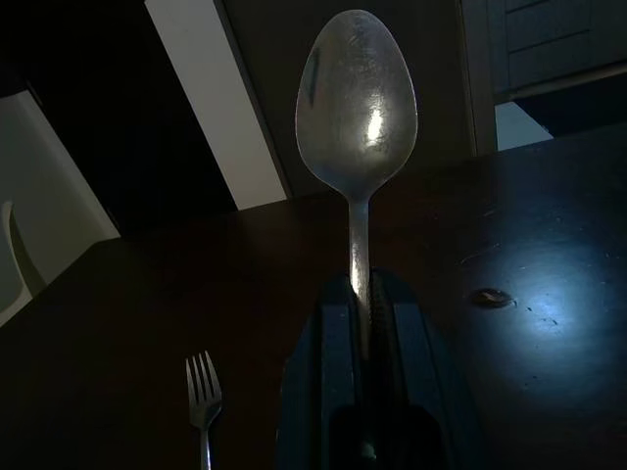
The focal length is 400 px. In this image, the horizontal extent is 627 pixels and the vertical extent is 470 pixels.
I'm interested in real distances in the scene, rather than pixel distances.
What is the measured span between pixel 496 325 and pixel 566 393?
56mm

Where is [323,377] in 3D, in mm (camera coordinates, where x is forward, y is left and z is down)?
(70, -2, 26)

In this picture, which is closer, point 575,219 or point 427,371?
point 427,371

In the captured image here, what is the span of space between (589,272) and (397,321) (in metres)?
0.246

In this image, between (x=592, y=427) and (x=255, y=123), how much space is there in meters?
0.892

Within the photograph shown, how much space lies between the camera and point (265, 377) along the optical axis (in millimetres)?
267

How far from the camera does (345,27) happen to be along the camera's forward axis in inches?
4.98

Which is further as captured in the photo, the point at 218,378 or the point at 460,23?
the point at 460,23

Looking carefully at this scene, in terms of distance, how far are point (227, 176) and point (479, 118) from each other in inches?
24.63

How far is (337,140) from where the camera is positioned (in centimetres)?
12.1

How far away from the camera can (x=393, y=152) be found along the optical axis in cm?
12.0

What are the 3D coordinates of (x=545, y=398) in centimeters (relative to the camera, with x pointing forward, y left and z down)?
(19.9, -11.6, 8.5)

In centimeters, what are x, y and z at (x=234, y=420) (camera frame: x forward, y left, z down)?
(24.4, 4.9, 11.8)

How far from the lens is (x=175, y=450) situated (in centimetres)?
23.8

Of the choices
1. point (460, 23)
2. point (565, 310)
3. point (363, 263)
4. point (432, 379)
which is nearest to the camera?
point (432, 379)

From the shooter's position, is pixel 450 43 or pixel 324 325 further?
pixel 450 43

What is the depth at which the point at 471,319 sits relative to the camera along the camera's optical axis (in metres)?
0.257

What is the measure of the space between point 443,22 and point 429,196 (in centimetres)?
57.4

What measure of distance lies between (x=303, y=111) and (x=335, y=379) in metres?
0.090

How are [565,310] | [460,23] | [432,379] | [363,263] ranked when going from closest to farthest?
[432,379], [363,263], [565,310], [460,23]

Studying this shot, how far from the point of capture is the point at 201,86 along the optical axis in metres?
0.932

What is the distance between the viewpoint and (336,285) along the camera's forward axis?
10.0 centimetres

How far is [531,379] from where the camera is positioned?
0.689 ft
